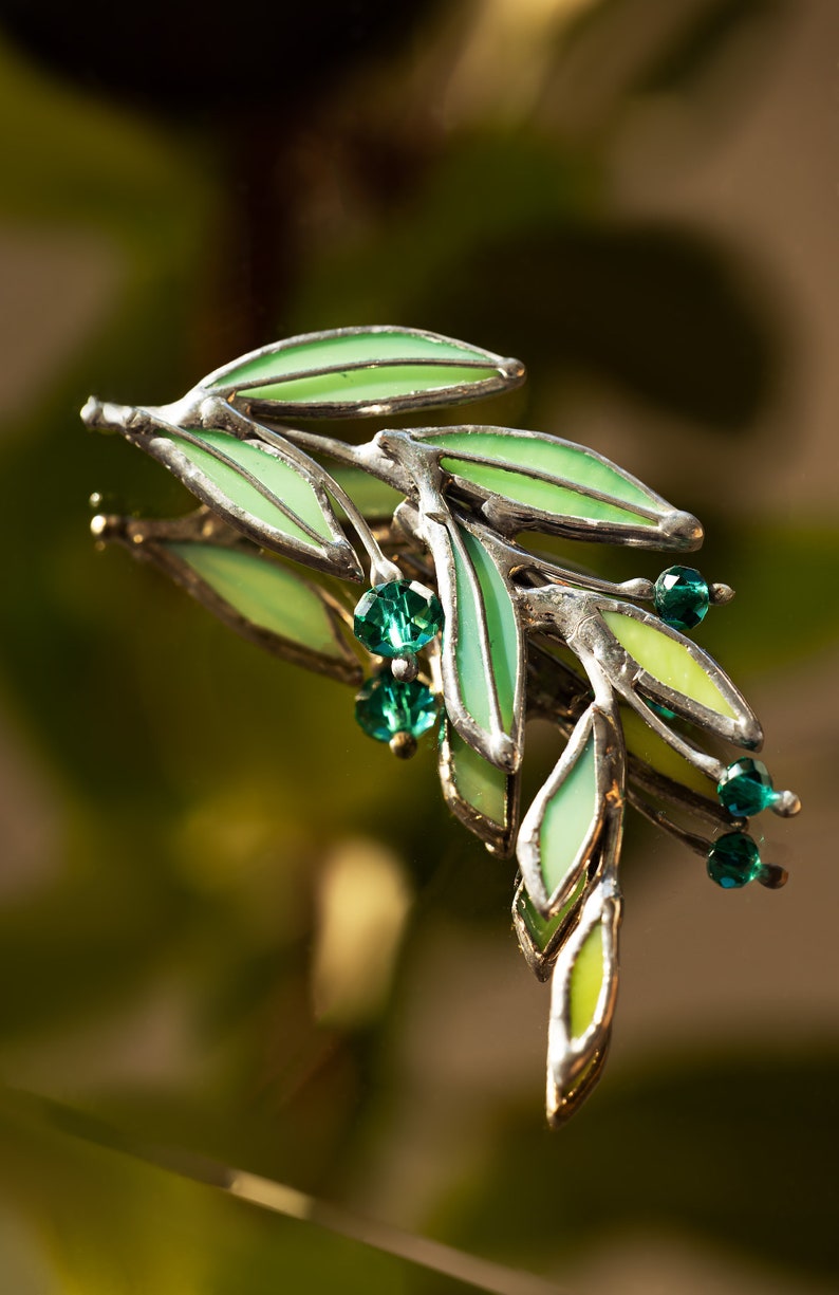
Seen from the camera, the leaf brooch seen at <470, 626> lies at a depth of 14.4 centimeters.
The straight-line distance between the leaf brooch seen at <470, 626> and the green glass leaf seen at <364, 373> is 2.7 centimeters.
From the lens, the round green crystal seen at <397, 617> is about 14.7 centimeters away.
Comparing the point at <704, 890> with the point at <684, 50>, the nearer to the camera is the point at <704, 890>.
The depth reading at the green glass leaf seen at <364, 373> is 16.1 centimeters.
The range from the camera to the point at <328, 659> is 16.1 centimeters.
